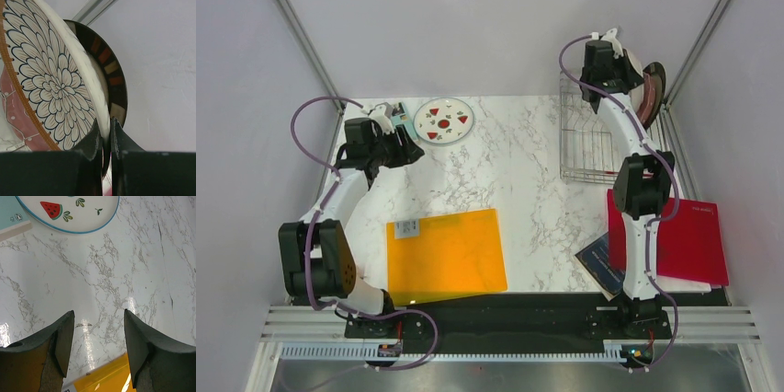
[INFO] depth of the upright white petal-patterned plate at [57, 85]: 207 millimetres
[INFO] depth of the point at [38, 68]: 207 millimetres
[INFO] depth of the dark-rimmed plate at [112, 69]: 215 millimetres
[INFO] depth of the pink dotted plate at [16, 118]: 320 millimetres
[INFO] depth of the point at [183, 36]: 285 millimetres
